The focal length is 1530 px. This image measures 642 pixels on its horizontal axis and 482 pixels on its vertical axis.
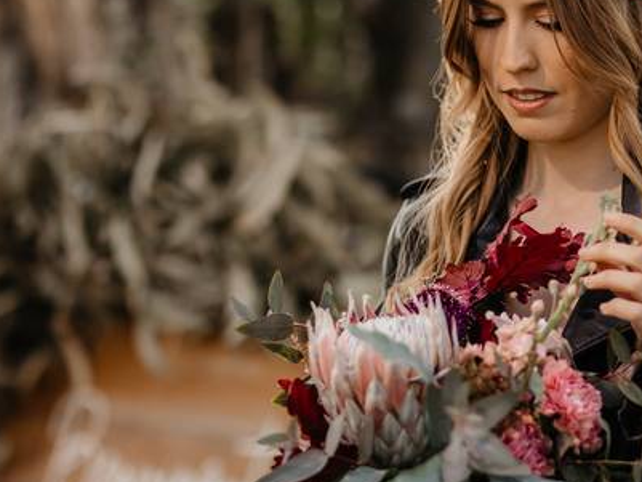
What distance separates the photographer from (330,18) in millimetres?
3808

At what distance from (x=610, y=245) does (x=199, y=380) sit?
1.92 m

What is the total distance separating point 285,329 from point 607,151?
43 cm

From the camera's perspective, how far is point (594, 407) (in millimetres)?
1421

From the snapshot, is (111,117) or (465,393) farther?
(111,117)

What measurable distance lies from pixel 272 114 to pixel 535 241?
2001 millimetres

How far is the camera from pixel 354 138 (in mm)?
3769

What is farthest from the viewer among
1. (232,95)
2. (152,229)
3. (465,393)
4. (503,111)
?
(232,95)

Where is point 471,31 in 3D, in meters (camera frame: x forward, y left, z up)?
(1.73, -0.17, 0.23)

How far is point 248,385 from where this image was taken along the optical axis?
3.18 m

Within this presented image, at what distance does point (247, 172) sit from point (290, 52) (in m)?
0.60

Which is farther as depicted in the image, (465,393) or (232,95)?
(232,95)

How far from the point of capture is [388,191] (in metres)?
3.58

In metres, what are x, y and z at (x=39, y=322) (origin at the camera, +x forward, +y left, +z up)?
(3.48, 0.64, -0.19)

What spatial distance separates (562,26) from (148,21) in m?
2.52

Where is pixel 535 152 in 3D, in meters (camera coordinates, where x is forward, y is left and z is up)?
(1.80, -0.25, 0.10)

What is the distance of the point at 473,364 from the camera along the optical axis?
1.44m

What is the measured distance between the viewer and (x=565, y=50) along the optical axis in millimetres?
1622

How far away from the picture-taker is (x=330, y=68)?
3812mm

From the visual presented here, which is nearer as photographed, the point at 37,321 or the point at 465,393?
the point at 465,393

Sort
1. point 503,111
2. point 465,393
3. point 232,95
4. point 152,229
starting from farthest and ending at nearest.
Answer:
point 232,95
point 152,229
point 503,111
point 465,393

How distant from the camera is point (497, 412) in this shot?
139 centimetres

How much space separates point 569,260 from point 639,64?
26 centimetres
